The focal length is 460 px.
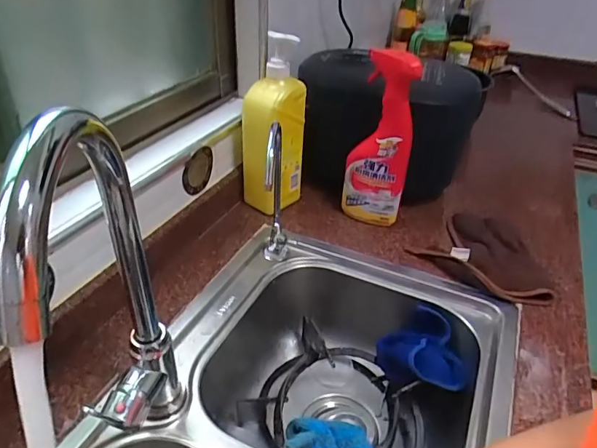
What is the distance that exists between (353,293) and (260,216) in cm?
20.9

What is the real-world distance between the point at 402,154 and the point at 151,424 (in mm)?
485

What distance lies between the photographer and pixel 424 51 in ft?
4.106

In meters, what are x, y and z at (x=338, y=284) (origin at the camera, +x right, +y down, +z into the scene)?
(0.061, 0.094, 0.715)

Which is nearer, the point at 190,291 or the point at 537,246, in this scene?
the point at 190,291

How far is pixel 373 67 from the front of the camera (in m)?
0.666

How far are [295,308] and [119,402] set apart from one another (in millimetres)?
376

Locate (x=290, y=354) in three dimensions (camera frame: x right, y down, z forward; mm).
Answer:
(-14, 211, 741)

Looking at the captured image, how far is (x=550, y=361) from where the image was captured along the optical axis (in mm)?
564

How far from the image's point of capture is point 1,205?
0.199 metres

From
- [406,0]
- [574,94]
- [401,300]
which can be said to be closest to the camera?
[401,300]

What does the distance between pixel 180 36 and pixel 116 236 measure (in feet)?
1.455

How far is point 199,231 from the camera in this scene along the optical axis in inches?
28.23

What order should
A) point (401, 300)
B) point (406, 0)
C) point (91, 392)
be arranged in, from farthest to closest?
1. point (406, 0)
2. point (401, 300)
3. point (91, 392)

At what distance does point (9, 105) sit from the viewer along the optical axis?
468 millimetres

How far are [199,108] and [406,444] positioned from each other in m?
0.605

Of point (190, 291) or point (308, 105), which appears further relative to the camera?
point (308, 105)

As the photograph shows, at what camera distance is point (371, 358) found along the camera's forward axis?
2.175 feet

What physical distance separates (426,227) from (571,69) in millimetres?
828

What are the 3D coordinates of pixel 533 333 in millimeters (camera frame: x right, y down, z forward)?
(302, 141, 599)

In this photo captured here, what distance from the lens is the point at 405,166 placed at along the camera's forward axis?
0.712 metres

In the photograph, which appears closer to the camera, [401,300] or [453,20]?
[401,300]

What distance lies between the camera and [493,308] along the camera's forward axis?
632mm
